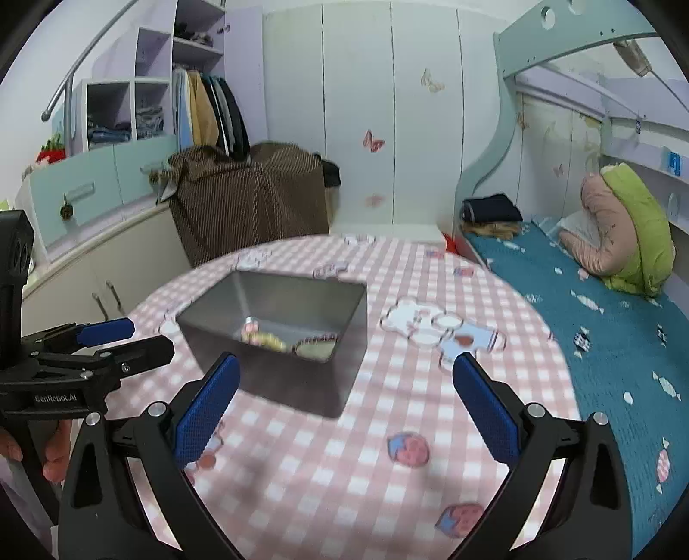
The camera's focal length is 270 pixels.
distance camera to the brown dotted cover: 82.6 cm
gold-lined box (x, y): can't see any gold-lined box
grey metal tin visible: yes
